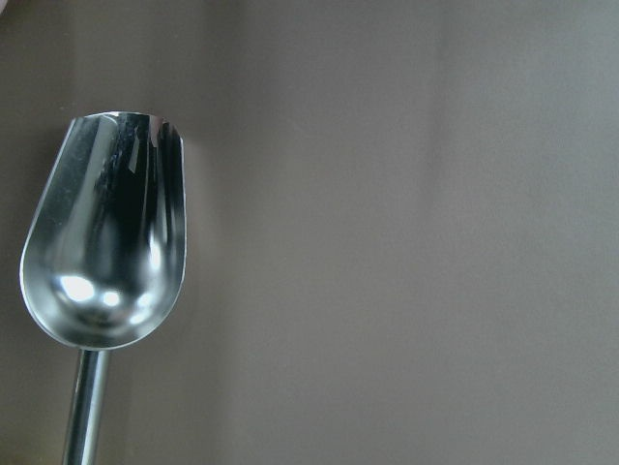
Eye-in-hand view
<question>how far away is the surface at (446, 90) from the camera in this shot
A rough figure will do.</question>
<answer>30 centimetres</answer>
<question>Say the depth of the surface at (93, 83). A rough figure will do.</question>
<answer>30 centimetres</answer>
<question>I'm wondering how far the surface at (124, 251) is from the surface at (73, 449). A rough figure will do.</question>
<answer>12 centimetres</answer>
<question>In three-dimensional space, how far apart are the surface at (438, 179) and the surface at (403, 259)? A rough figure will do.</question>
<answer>6 centimetres</answer>
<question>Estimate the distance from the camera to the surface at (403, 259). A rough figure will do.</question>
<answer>31 centimetres</answer>
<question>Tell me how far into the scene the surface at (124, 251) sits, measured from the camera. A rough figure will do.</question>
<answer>28 centimetres</answer>
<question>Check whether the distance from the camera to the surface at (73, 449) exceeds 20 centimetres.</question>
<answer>Yes</answer>
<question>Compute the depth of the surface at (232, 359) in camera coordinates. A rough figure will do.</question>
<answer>32 centimetres</answer>
